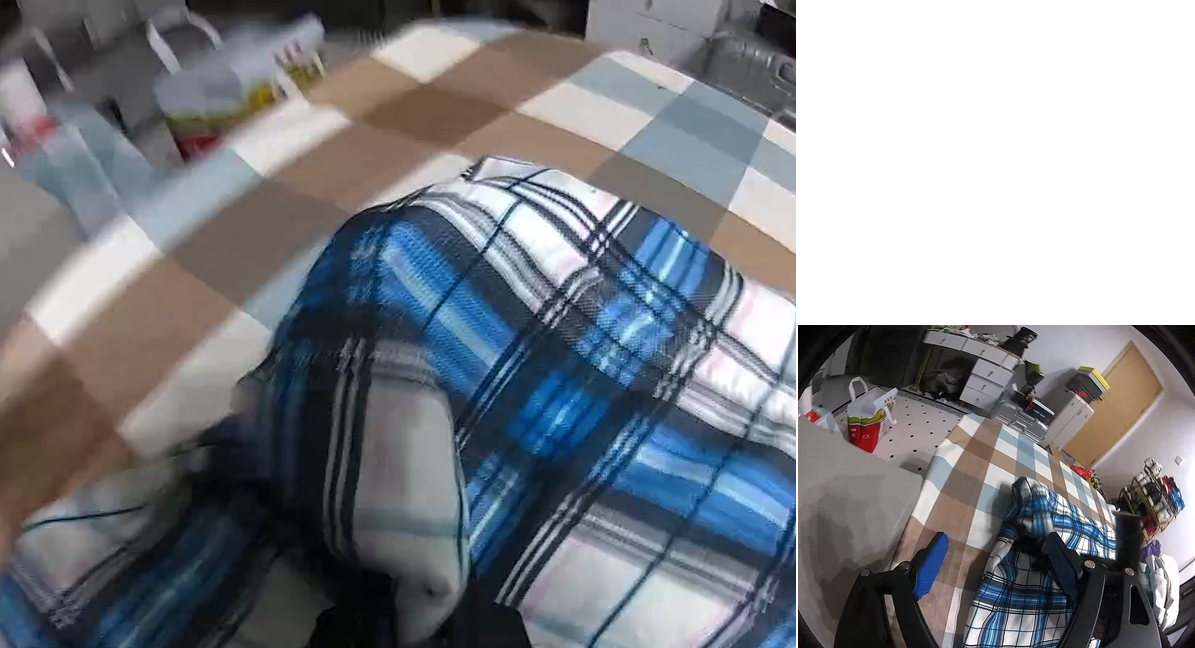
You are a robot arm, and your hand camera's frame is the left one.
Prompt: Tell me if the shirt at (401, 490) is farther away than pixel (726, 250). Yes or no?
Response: No.

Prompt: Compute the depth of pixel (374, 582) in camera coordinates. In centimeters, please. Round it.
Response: 9 cm.

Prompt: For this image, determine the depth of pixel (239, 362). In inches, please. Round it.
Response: 5 in.

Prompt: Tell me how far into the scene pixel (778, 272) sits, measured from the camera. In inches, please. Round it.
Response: 6 in.

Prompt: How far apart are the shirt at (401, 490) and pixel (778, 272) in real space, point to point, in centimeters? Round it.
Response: 16 cm.

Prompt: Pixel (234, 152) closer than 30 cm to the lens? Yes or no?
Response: Yes.

